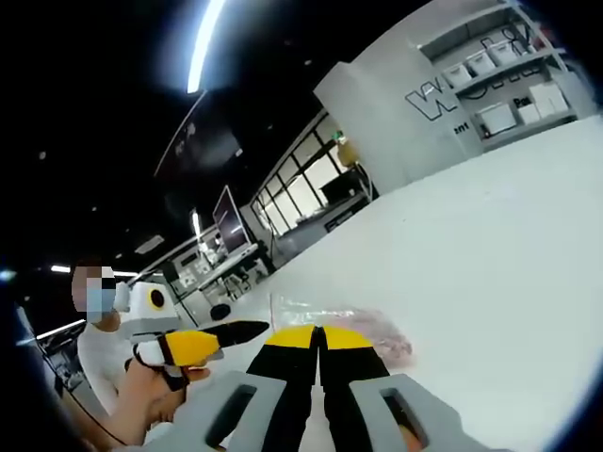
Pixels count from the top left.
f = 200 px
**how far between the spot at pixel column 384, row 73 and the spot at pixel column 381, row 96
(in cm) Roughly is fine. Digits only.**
36

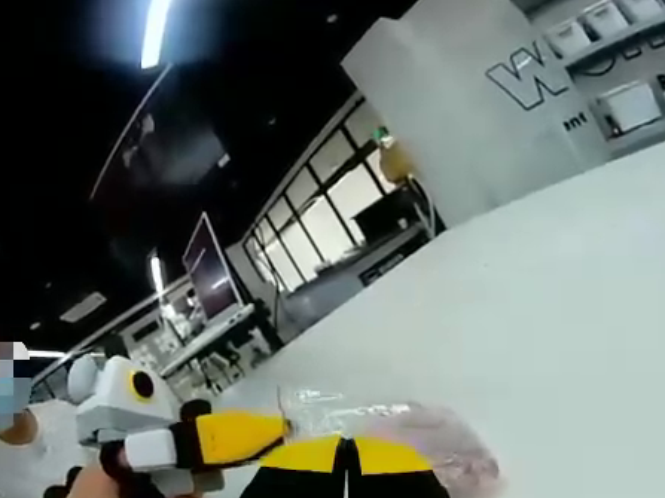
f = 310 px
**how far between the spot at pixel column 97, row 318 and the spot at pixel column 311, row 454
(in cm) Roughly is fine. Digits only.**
604

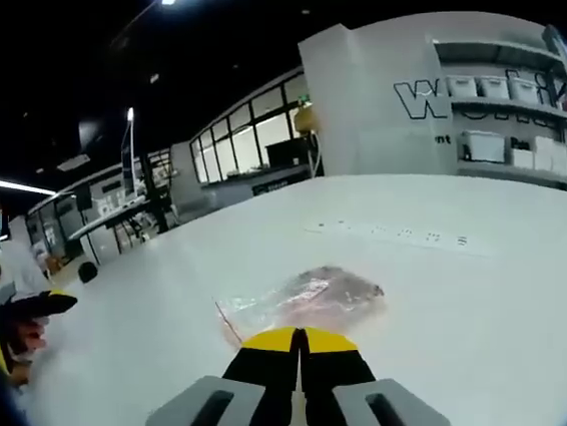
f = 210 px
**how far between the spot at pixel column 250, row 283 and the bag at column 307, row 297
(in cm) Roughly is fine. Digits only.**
8

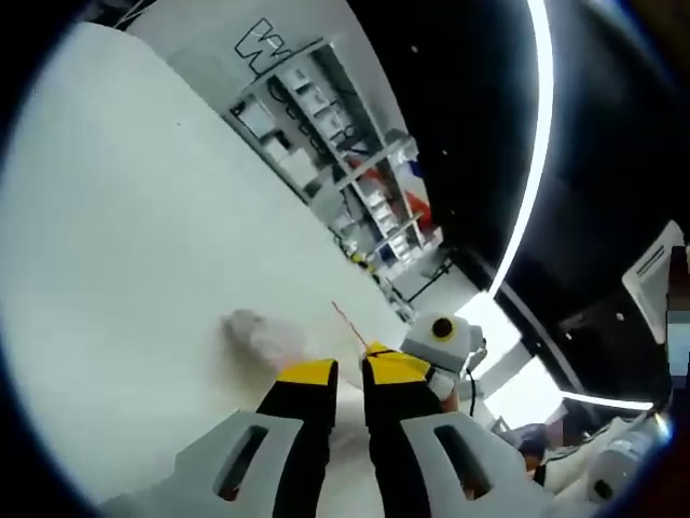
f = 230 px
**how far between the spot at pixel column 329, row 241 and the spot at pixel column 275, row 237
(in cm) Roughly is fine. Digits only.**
70

